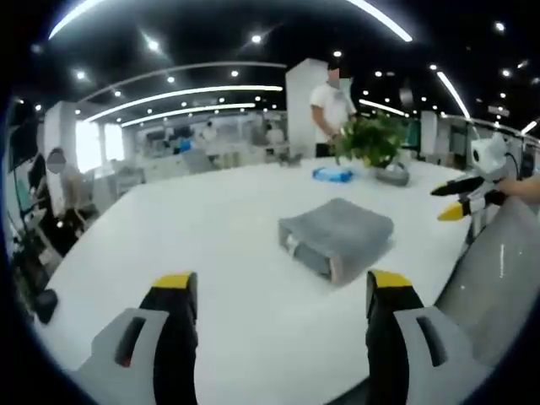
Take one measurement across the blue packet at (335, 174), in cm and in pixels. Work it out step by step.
Physical size ≈ 18.8 cm
Edge pixels: (312, 174), (353, 174)
Size in the image = 353 - 312 = 41 px
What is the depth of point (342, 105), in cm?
160.4
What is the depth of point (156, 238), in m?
0.35
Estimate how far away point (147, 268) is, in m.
0.25
